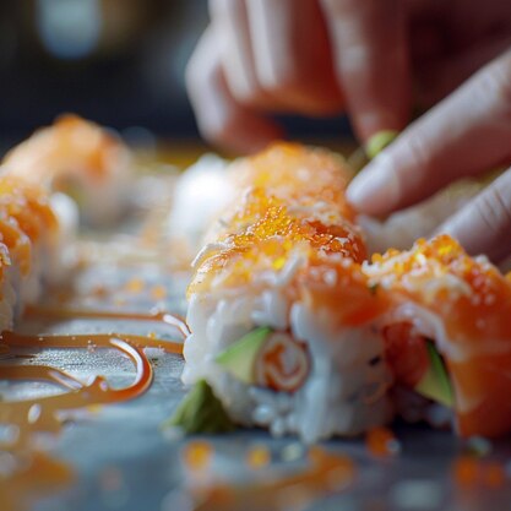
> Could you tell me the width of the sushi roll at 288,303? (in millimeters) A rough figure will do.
44 millimeters.
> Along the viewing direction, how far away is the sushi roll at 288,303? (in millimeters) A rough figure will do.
289 millimeters.
